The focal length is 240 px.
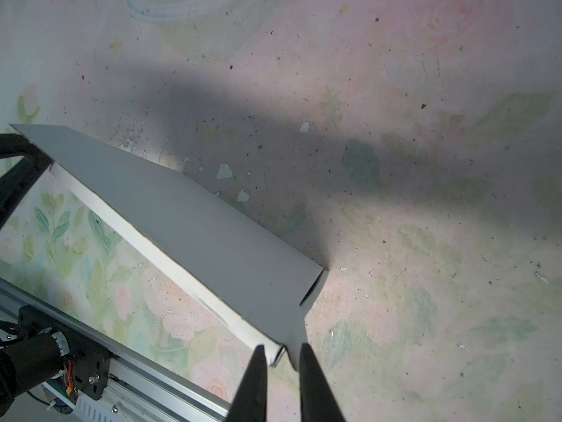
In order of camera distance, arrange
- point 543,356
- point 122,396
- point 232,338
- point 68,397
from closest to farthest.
point 543,356
point 232,338
point 122,396
point 68,397

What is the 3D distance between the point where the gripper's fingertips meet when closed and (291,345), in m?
0.01

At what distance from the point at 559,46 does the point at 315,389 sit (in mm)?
284

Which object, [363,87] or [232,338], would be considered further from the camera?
[232,338]

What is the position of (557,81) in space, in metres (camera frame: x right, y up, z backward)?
(0.209, 0.093, -0.185)

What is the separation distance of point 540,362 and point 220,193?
319 millimetres

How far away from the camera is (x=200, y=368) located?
0.29 meters

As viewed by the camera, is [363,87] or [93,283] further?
[93,283]

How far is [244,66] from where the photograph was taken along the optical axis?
266mm

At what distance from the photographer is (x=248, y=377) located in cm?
7.4

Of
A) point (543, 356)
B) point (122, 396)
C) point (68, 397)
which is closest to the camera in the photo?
point (543, 356)

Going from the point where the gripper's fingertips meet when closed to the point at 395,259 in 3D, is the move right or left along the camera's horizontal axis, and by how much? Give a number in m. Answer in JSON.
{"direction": "right", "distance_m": 0.107}

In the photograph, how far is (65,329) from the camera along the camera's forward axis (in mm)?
354

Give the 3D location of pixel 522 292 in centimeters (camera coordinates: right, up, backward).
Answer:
(19.5, -6.1, -18.9)

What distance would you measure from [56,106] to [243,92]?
0.32 meters

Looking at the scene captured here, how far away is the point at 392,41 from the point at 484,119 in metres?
0.10

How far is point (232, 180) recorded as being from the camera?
271 mm

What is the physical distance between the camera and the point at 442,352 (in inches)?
8.11

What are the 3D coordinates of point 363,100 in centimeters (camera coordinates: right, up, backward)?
(7.8, 9.7, -22.8)

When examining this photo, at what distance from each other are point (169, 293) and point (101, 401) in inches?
8.16

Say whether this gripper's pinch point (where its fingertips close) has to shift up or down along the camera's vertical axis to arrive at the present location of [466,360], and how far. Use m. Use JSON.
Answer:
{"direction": "down", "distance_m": 0.067}

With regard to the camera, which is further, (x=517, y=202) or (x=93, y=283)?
(x=93, y=283)

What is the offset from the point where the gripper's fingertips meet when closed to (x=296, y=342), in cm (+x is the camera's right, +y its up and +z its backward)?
(0.8, -0.1, -1.2)

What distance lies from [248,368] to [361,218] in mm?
178

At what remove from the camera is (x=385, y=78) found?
0.728ft

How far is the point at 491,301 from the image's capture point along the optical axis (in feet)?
0.64

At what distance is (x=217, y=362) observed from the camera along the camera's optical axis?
278 millimetres
